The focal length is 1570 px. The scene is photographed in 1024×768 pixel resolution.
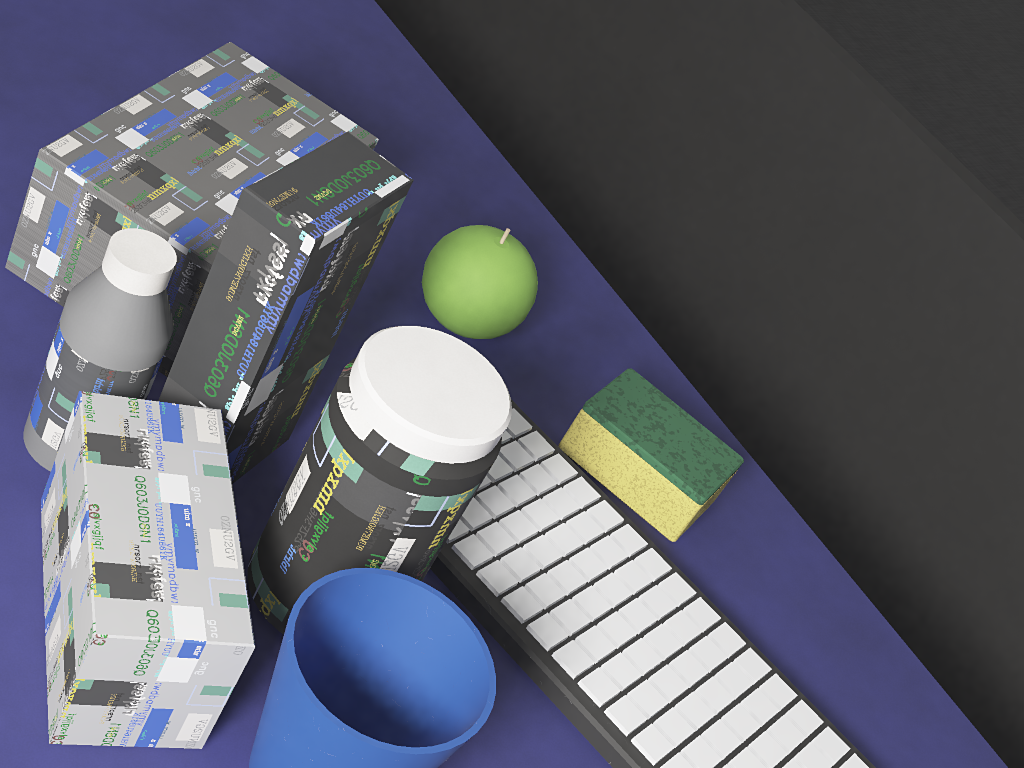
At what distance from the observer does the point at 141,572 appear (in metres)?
0.63

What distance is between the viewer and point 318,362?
78.5 centimetres

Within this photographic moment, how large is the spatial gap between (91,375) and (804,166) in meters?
0.69

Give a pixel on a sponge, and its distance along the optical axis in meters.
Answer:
(650, 453), 0.889 meters

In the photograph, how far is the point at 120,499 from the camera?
65.4 cm

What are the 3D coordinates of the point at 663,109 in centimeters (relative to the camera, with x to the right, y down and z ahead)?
(12.9, -23.4, 133.6)

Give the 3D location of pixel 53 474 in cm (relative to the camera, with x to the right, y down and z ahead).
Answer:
(-20.9, 4.1, 71.5)

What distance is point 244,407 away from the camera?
72.4 centimetres

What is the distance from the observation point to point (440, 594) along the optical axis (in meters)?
0.67

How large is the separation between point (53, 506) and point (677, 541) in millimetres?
365

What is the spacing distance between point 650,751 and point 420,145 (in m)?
0.50

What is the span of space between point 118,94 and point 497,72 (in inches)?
22.00

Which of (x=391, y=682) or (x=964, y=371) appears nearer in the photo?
(x=391, y=682)

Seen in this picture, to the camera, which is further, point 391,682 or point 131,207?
point 131,207

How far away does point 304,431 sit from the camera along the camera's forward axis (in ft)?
2.76

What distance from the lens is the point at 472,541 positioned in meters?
0.81

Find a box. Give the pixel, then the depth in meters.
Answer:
(141, 576), 0.630 meters

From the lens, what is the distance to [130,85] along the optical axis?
1.00 meters

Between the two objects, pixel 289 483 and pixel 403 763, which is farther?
pixel 289 483
